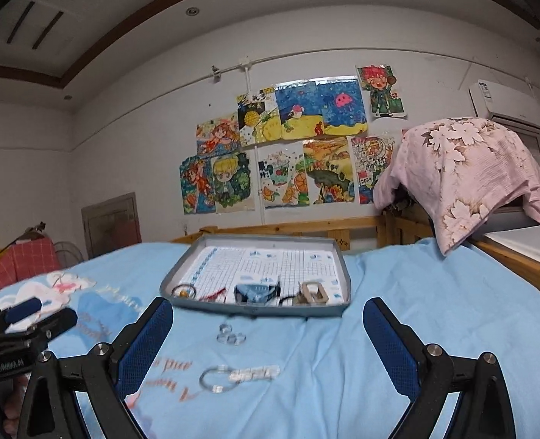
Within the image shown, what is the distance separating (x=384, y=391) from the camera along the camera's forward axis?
0.148 metres

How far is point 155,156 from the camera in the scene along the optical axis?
4.935 feet

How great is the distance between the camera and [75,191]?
184.6cm

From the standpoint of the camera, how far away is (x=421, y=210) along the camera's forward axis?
2.457 ft

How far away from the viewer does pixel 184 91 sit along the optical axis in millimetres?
1397

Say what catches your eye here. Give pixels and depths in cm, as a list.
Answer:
- grey tray [344, 278]: 42.8 cm
- pink floral cloth [461, 168]: 39.4 cm
- bed cover [397, 281]: 35.4 cm
- blue cartoon bedsheet [340, 395]: 17.1 cm

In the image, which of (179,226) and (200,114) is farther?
(179,226)

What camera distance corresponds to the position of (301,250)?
1.891 ft

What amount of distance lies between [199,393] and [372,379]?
17.9 cm

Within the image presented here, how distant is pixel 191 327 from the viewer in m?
0.334

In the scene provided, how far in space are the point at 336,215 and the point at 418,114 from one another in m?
0.794

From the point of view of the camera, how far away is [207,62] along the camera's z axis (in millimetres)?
1334

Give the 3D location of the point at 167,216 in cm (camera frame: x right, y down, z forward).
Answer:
(-71.4, -3.1, 152.3)

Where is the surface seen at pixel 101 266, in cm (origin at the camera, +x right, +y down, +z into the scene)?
(-45.4, 11.9, 49.8)

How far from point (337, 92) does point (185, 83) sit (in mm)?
1042

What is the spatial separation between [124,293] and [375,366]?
446 mm

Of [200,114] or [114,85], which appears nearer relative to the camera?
[200,114]

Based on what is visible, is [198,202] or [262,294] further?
[198,202]
